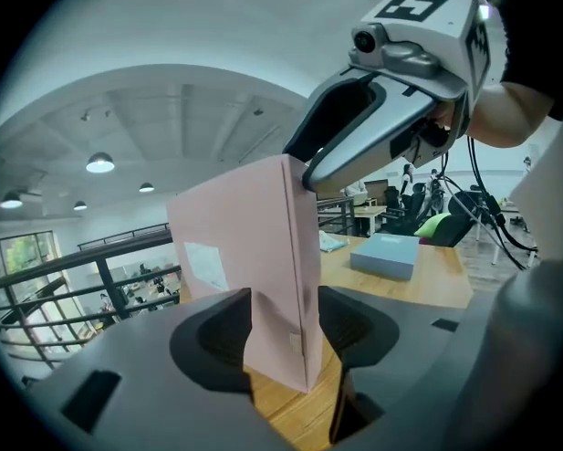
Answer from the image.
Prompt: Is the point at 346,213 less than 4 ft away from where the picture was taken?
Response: no

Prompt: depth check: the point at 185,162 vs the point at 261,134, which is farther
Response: the point at 185,162

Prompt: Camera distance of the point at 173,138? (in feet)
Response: 10.7 ft

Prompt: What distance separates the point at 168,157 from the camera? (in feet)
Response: 14.1 ft

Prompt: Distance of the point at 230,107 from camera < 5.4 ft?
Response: no

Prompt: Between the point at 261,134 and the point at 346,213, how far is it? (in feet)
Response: 13.5 ft

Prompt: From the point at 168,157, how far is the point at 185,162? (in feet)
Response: 2.6 ft

